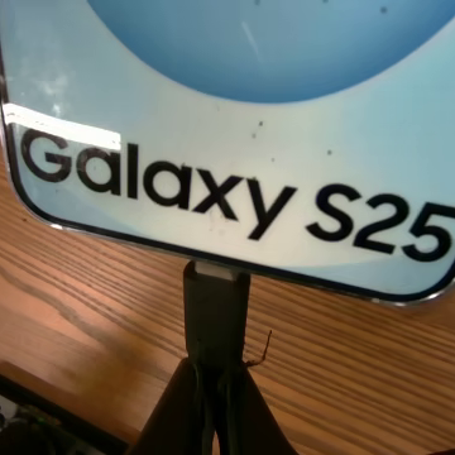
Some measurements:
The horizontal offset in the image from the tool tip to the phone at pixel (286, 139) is 10 millimeters to the right.
